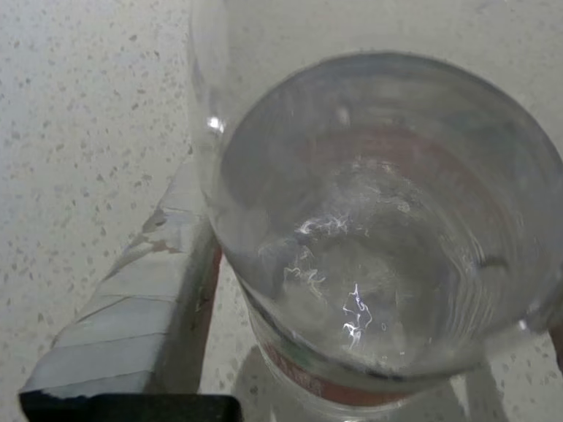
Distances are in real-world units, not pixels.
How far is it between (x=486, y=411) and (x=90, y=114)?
0.647ft

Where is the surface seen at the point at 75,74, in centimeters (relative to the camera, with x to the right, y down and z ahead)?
(-9.4, -6.3, 22.6)

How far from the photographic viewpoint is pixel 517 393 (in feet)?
0.505

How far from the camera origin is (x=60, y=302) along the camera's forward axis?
0.178 meters

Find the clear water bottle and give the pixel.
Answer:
(388, 222)

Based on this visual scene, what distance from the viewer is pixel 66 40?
0.236 metres

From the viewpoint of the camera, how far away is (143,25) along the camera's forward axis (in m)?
0.239

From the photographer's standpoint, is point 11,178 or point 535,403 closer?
point 535,403

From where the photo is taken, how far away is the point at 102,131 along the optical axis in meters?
0.210

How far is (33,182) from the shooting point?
200mm

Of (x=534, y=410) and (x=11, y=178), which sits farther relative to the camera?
(x=11, y=178)

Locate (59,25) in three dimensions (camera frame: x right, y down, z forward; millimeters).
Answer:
(-108, -91, 240)

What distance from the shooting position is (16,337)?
17.3cm

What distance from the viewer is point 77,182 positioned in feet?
0.655

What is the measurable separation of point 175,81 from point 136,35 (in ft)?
0.119

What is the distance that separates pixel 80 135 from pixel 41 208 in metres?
0.036
